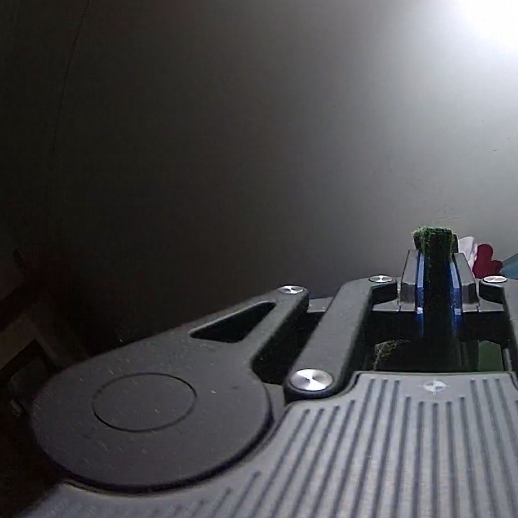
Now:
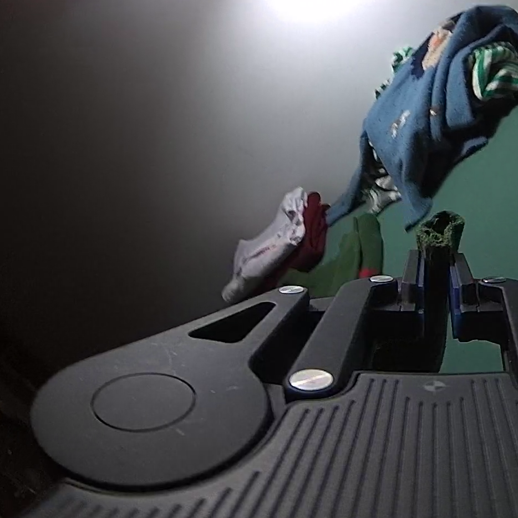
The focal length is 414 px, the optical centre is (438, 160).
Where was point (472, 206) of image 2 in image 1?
out of view
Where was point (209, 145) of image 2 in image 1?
[364, 165]
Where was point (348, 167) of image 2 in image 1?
out of view
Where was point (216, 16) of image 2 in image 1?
[396, 13]
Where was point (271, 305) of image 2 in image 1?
on the gripper
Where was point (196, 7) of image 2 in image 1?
out of view
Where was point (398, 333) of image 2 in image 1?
on the gripper
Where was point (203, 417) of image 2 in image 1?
on the gripper
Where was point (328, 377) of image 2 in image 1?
on the gripper
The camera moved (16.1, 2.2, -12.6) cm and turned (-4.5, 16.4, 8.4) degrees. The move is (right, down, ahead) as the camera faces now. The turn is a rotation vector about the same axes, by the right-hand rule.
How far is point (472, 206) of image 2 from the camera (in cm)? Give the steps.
Same point in image 1: out of view, so can't triangulate
Depth ~ 47.6 cm
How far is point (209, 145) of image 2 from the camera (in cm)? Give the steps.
Same point in image 1: (364, 165)
Lens distortion: too large to triangulate
Depth ~ 83.2 cm
